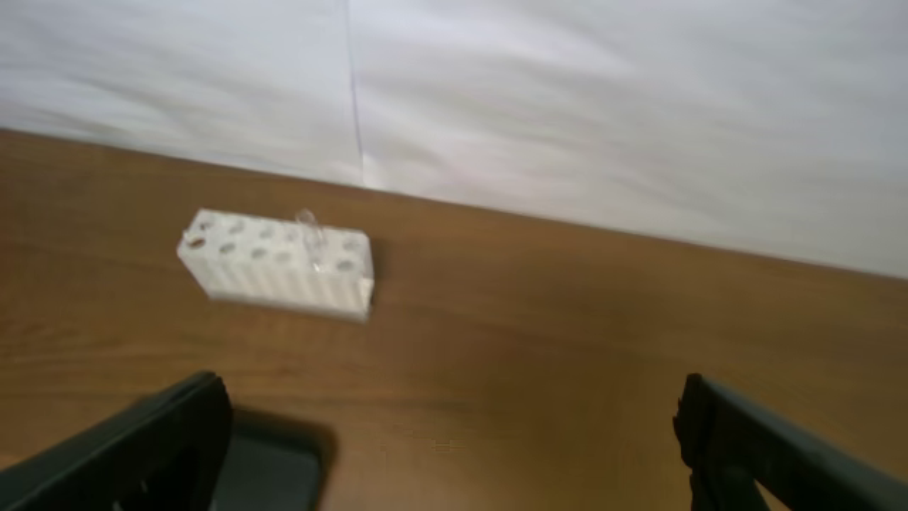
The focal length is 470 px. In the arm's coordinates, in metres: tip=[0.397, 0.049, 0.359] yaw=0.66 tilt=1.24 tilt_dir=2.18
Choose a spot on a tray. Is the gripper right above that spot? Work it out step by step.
Tray: at (270, 462)
Where the gripper would land: below the picture
Gap right in the picture: about -0.144 m
Gap up in the picture: about 0.059 m
Picture right, in the arm's axes = (cos(yaw), sin(yaw)) = (cos(0.66), sin(0.66)) = (0.790, 0.613)
Picture up, in the arm's axes = (-sin(yaw), cos(yaw)) = (-0.613, 0.790)
Move = gap right * picture right + gap up * picture up = -0.144 * (0.790, 0.613) + 0.059 * (-0.613, 0.790) = (-0.150, -0.042) m
New position = tip + move = (0.397, 0.049) + (-0.150, -0.042) = (0.247, 0.007) m
Length of the move = sqrt((-0.150)^2 + (-0.042)^2) = 0.156 m
Lined up (within 0.02 m)? 0.156 >= 0.02, so no
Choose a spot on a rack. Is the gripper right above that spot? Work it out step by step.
Rack: at (277, 263)
Where the gripper would land: below the picture
Gap right in the picture: about -0.163 m
Gap up in the picture: about 0.223 m
Picture right, in the arm's axes = (cos(yaw), sin(yaw)) = (cos(0.66), sin(0.66)) = (0.790, 0.613)
Picture up, in the arm's axes = (-sin(yaw), cos(yaw)) = (-0.613, 0.790)
Move = gap right * picture right + gap up * picture up = -0.163 * (0.790, 0.613) + 0.223 * (-0.613, 0.790) = (-0.265, 0.076) m
New position = tip + move = (0.397, 0.049) + (-0.265, 0.076) = (0.132, 0.125) m
Length of the move = sqrt((-0.265)^2 + 0.076^2) = 0.276 m
Lined up (within 0.02 m)? 0.276 >= 0.02, so no
